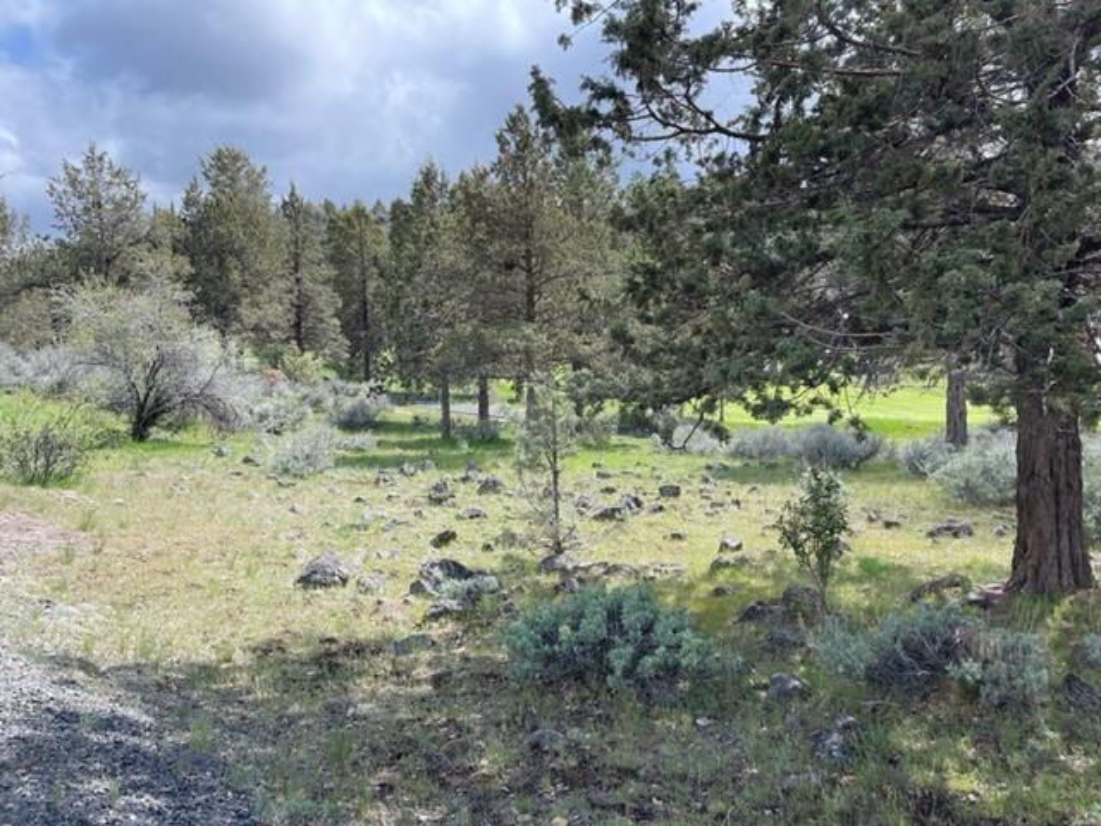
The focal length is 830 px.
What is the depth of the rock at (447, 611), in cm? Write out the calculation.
Edges: (424, 615), (465, 607)
Actual size: about 28.1 cm
Size in the image = sqrt((465 - 424)^2 + (615 - 607)^2) = 42 px
Distance from the camera = focal length * actual size / size in the image = 830 * 28.1 / 42 = 555.3 cm
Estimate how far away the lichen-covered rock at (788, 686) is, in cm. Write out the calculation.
Edges: (768, 686), (808, 687)
Actual size: about 20.2 cm
Size in the image = sqrt((808 - 768)^2 + (687 - 686)^2) = 40 px
Distance from the camera = focal length * actual size / size in the image = 830 * 20.2 / 40 = 419.1 cm
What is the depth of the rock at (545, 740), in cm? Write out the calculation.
Edges: (528, 740), (567, 740)
Actual size: about 16.3 cm
Size in the image = 567 - 528 = 39 px
Distance from the camera = focal length * actual size / size in the image = 830 * 16.3 / 39 = 346.9 cm
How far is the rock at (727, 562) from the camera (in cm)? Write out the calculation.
Edges: (709, 566), (750, 559)
Actual size: about 34.6 cm
Size in the image = sqrt((750 - 709)^2 + (566 - 559)^2) = 42 px
Distance from the camera = focal length * actual size / size in the image = 830 * 34.6 / 42 = 683.8 cm
